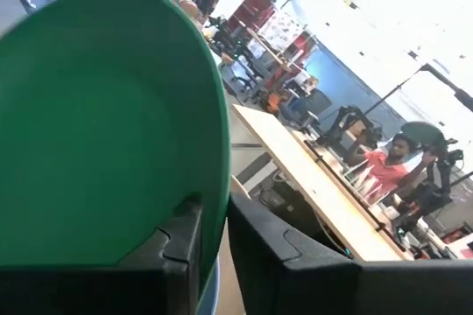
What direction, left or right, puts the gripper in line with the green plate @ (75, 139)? Left.
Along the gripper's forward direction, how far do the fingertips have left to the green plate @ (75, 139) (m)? About 0.07 metres.
